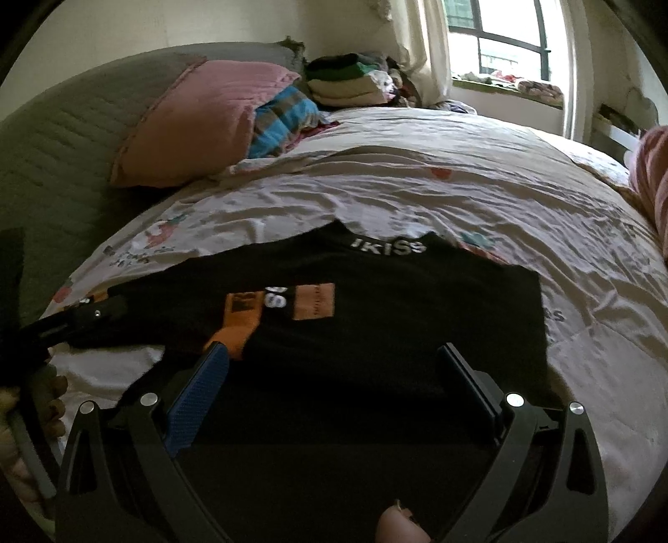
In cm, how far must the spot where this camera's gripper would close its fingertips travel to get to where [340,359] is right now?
8.0

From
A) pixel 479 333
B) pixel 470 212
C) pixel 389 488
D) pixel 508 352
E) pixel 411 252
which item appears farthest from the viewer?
pixel 470 212

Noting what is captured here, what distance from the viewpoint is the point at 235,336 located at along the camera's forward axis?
0.23 m

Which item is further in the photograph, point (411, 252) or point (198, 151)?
point (198, 151)

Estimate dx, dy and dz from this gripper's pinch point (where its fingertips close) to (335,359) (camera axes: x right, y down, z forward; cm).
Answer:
(0.1, 3.2, 7.3)

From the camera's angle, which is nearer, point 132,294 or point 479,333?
point 479,333

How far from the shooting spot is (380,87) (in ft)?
4.25

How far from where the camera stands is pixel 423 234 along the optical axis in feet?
1.14

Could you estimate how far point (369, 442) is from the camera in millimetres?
154

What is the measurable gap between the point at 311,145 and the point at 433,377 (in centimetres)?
77.6

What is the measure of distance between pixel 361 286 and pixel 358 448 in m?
0.17

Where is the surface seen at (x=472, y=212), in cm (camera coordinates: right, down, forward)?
(22.7, -10.1, 36.4)

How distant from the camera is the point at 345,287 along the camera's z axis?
0.28 metres

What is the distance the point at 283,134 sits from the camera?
2.125 feet

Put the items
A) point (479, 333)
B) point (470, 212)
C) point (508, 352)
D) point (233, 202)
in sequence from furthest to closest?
1. point (233, 202)
2. point (470, 212)
3. point (479, 333)
4. point (508, 352)

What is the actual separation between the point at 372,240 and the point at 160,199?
0.66 m

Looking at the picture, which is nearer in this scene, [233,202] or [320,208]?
[320,208]

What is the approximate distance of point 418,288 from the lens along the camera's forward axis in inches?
10.23

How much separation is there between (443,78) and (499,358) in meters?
2.42

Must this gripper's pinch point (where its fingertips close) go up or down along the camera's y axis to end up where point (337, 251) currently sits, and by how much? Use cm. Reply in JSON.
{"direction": "up", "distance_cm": 6.6}

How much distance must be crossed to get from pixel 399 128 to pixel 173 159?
806mm

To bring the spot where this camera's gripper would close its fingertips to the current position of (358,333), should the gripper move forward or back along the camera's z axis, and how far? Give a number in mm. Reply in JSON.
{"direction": "forward", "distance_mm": 96}

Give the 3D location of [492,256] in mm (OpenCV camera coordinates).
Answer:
(208, -24, 287)

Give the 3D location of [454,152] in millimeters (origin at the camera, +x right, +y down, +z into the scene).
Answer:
(339, -339, 597)

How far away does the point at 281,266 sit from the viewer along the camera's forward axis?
0.31m

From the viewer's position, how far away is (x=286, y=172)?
21.67 inches

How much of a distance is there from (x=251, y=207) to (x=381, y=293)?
30.2 cm
